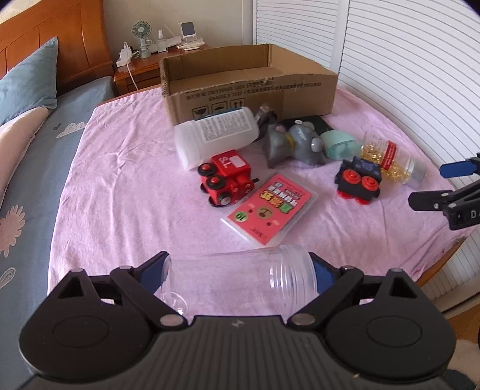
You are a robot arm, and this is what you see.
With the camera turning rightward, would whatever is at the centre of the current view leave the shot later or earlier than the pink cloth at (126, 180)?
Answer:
later
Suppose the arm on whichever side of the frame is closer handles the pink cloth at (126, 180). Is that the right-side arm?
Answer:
no
